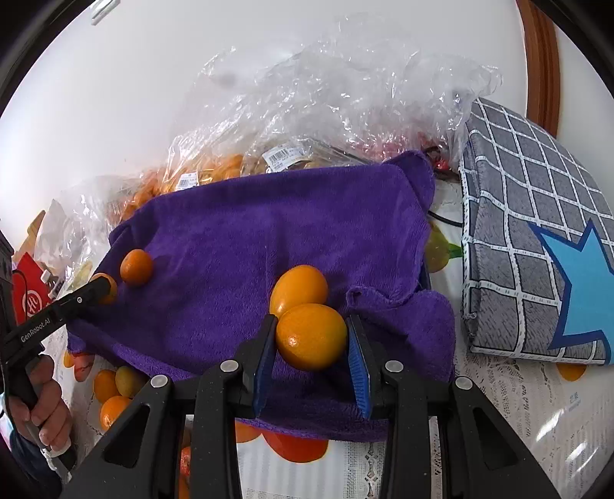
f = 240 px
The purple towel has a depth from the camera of twenty-two centimetres.
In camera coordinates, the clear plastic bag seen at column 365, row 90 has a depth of twenty-one centimetres.
